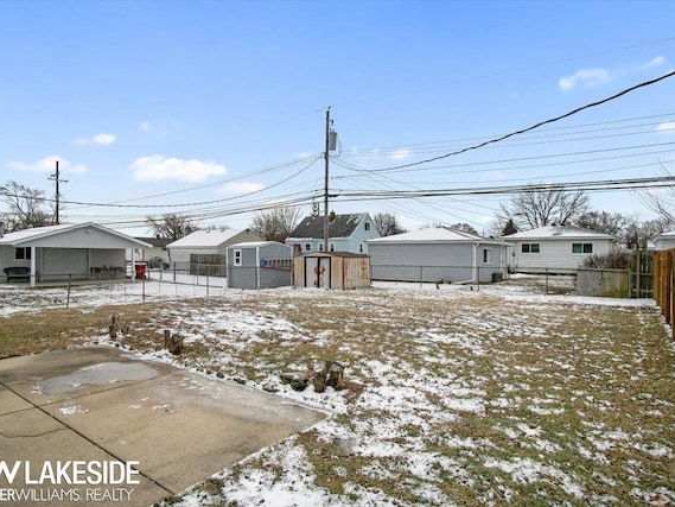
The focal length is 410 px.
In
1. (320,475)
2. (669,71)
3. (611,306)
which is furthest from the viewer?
(611,306)

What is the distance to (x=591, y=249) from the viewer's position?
29136 mm

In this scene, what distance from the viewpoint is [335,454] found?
3318 mm

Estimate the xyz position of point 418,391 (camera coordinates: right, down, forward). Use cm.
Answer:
(98, 167, 492)

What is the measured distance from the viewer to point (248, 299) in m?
14.6

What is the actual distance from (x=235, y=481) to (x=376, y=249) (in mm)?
24596

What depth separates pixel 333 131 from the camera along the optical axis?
22.7 m

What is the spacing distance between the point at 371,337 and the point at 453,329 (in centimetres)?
208

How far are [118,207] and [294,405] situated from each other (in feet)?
133

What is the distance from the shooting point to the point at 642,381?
5.37 metres

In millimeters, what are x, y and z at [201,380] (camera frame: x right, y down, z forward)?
(-1754, 1632, 5220)

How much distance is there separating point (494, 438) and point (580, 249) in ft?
101

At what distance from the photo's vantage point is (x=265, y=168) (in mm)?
29273

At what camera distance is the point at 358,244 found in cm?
3885

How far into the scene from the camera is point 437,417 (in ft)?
13.5

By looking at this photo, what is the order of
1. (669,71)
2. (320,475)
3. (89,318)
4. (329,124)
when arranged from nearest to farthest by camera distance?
(320,475) → (669,71) → (89,318) → (329,124)

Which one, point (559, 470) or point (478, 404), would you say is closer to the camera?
point (559, 470)

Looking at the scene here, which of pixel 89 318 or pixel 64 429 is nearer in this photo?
pixel 64 429

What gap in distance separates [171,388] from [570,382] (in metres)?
5.04

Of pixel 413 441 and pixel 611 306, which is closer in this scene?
pixel 413 441

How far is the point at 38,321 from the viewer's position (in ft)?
31.4

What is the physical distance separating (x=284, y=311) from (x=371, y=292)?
24.2ft

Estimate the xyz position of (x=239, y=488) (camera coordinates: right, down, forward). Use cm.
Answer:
(-68, 162, 279)
